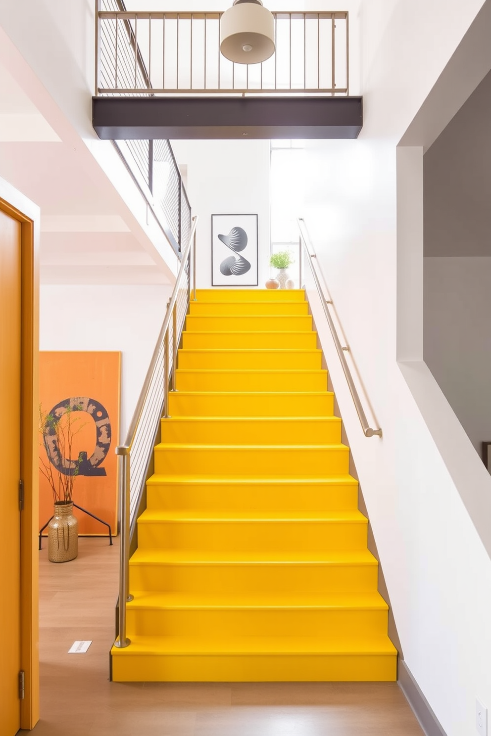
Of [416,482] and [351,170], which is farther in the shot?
[351,170]

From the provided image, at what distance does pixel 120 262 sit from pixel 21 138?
2.46m

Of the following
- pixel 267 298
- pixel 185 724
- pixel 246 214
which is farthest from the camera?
pixel 246 214

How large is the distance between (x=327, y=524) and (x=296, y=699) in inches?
37.2

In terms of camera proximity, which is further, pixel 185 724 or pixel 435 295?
pixel 435 295

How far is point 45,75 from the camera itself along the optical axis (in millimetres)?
2090

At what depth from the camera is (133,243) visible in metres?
4.81

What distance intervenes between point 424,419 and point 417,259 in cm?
81

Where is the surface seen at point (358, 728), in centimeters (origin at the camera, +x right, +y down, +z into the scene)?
(49, 155, 217)

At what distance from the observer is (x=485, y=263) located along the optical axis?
353 cm

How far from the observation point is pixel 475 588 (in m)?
1.76

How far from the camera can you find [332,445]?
143 inches

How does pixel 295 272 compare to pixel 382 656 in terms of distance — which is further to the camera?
pixel 295 272

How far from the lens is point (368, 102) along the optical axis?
9.70 ft

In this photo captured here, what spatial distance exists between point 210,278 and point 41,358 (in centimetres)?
308

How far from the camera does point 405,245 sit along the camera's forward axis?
247cm

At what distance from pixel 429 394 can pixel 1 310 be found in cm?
190

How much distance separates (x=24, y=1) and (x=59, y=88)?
41cm

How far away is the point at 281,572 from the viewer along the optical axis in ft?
9.32

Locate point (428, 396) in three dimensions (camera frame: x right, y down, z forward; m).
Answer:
(0.83, 0.13, 2.30)

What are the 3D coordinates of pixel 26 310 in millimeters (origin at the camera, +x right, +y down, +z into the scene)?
(-981, -258, 2262)

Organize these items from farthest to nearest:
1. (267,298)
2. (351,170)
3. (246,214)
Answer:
(246,214) → (267,298) → (351,170)

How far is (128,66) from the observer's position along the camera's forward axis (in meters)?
3.79
